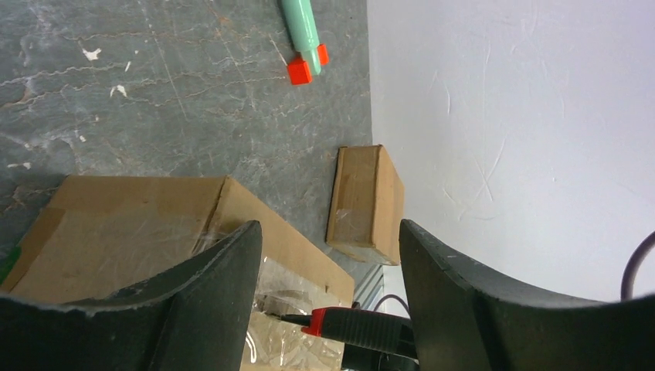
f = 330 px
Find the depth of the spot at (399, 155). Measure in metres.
0.77
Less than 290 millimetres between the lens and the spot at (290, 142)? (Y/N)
N.
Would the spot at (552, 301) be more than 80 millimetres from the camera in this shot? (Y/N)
N.
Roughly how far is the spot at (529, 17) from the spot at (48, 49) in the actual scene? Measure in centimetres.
75
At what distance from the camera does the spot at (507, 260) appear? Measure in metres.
0.72
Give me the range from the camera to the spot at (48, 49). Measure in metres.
0.18
